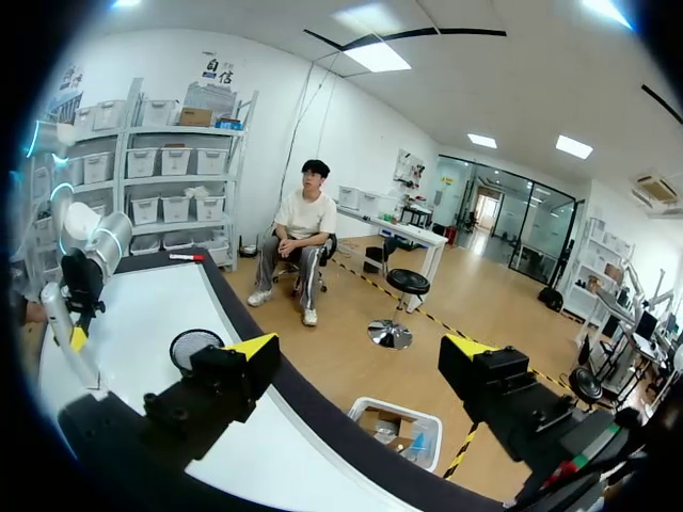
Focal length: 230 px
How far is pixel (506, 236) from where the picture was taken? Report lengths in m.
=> 4.949 meters
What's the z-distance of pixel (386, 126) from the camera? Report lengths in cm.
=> 364.5 centimeters
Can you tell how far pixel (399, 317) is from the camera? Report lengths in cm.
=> 204.1 centimeters
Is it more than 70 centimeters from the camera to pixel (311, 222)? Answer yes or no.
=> yes
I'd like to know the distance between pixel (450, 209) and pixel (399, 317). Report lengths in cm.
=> 447.0 centimeters
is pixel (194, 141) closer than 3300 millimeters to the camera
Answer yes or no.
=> yes
